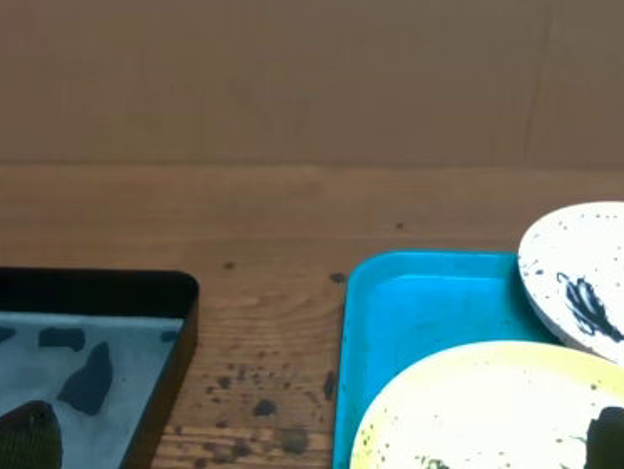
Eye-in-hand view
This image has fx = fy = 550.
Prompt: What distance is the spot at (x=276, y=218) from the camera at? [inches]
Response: 20.1in.

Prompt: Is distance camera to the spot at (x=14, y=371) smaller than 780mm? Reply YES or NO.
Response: YES

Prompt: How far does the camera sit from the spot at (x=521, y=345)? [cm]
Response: I'd estimate 30.8cm.

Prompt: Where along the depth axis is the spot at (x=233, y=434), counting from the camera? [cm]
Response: Around 29.6cm.

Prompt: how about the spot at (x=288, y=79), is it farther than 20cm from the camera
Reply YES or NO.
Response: YES

